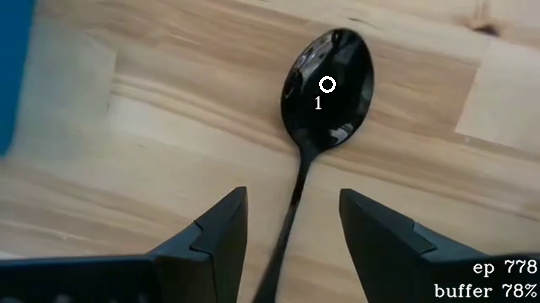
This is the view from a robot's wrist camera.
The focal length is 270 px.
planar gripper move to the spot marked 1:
13mm right, then 41mm up
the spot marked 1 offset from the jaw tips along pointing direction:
30mm
